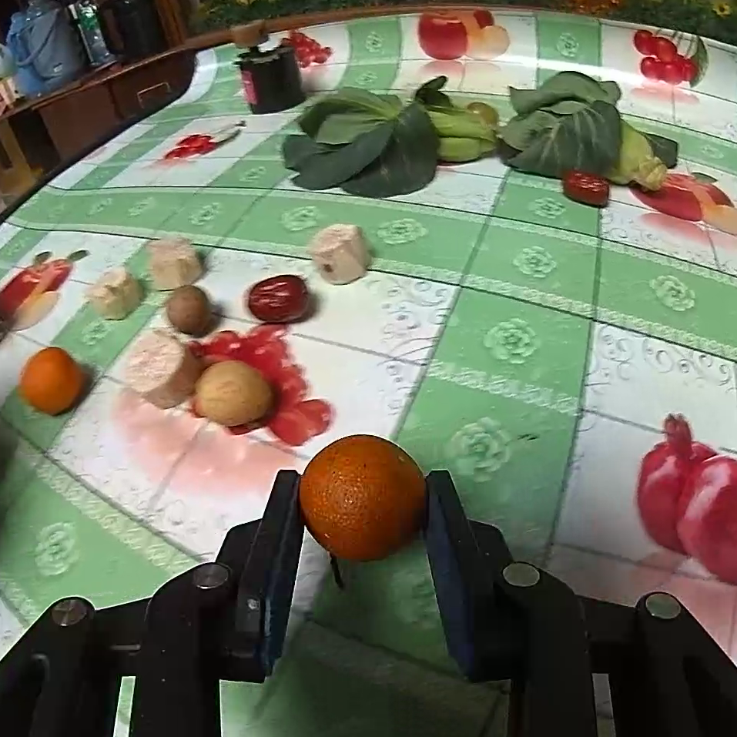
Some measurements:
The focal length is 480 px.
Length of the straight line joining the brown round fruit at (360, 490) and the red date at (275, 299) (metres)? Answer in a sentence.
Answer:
The segment joining the brown round fruit at (360, 490) and the red date at (275, 299) has a length of 0.106 m.
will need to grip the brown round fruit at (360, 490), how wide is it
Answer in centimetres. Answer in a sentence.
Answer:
The brown round fruit at (360, 490) is approximately 2.9 cm in width.
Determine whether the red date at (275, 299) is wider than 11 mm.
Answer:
Yes.
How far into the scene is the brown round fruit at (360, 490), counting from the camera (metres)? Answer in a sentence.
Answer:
Seen from the camera, the brown round fruit at (360, 490) lies at a depth of 0.103 m.
